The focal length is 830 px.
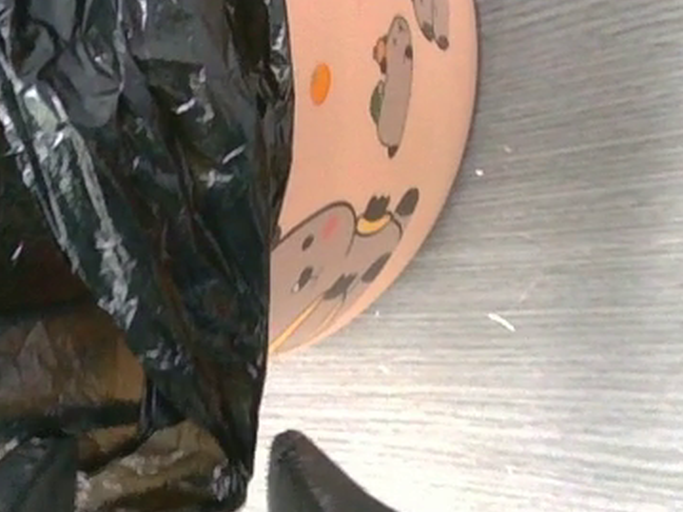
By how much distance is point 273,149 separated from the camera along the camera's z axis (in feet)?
0.42

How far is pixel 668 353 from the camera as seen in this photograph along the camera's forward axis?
26.8cm

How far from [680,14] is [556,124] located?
0.142ft

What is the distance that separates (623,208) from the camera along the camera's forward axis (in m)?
0.27

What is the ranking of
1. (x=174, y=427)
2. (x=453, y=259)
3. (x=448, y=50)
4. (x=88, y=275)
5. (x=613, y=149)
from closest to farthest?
(x=88, y=275)
(x=174, y=427)
(x=448, y=50)
(x=613, y=149)
(x=453, y=259)

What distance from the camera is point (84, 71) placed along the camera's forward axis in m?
0.10

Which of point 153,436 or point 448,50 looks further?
point 448,50

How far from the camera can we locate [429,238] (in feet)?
1.01

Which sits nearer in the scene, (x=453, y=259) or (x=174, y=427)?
(x=174, y=427)

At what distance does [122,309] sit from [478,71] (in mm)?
211

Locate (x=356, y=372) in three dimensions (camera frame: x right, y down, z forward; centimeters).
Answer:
(0.5, 4.6, 32.6)

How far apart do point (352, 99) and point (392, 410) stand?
0.486 ft

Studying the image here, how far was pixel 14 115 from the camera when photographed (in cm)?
9.8

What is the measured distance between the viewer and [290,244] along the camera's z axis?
20.6 centimetres

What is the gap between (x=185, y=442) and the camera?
131 mm

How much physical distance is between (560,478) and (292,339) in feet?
0.34

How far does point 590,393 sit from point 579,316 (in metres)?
0.03

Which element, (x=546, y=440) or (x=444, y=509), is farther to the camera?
(x=444, y=509)

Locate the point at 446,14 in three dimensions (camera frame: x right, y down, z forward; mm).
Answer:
(28, -67, 250)

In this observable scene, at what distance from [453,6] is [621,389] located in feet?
0.42

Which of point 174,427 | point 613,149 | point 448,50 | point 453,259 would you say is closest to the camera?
point 174,427

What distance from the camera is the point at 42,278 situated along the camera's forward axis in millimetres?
128

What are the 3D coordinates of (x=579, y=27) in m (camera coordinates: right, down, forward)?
(0.070, -0.069, 0.278)
